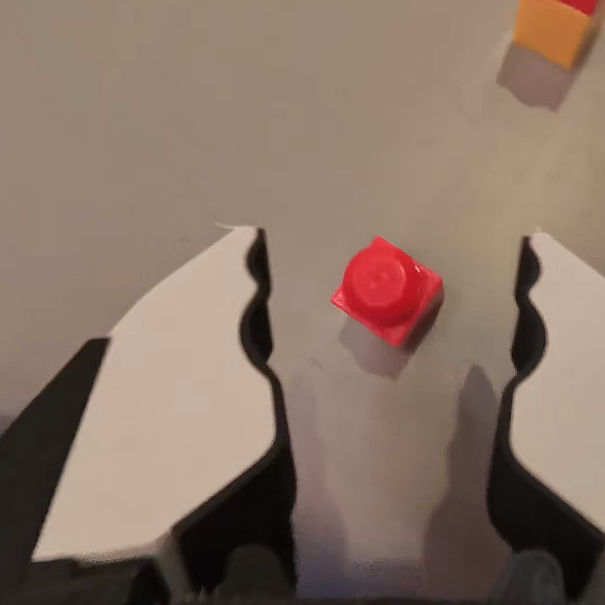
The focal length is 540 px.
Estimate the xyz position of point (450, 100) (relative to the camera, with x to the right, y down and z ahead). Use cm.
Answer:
(7.1, -9.6, 24.1)

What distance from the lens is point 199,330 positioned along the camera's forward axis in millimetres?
96

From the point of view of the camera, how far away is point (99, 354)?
0.309 ft

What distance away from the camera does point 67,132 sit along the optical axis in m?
0.296

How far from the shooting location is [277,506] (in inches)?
3.02

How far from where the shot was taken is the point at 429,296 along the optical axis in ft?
0.654

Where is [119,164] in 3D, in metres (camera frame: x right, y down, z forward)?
(-0.086, -0.070, 0.285)

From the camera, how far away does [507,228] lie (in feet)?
0.742

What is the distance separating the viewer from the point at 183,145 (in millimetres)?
277

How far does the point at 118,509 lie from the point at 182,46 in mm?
267

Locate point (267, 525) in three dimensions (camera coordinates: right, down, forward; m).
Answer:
(-0.004, 0.030, 0.077)

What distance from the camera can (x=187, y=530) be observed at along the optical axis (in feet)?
0.221

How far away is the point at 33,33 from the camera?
31.1cm
